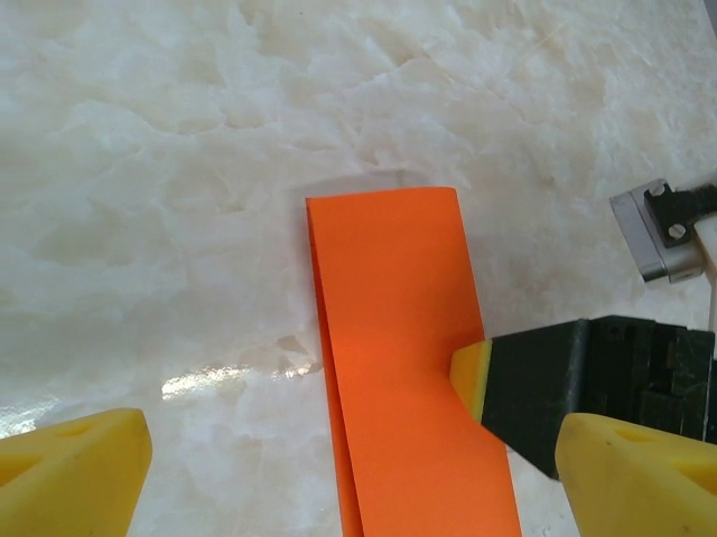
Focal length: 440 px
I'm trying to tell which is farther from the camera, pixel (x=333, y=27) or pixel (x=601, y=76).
Pixel (x=601, y=76) sits farther back.
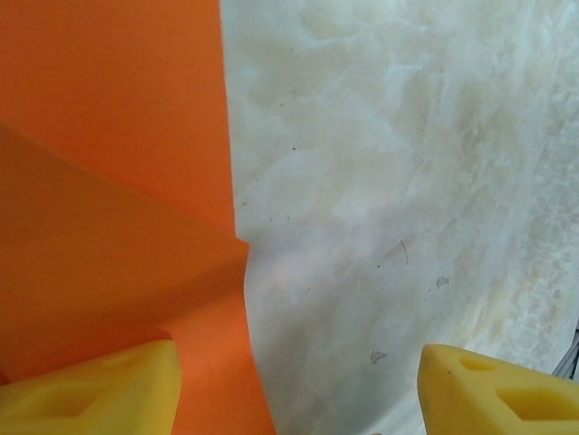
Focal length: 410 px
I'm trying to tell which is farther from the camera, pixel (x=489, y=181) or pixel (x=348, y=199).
Pixel (x=489, y=181) sits farther back.
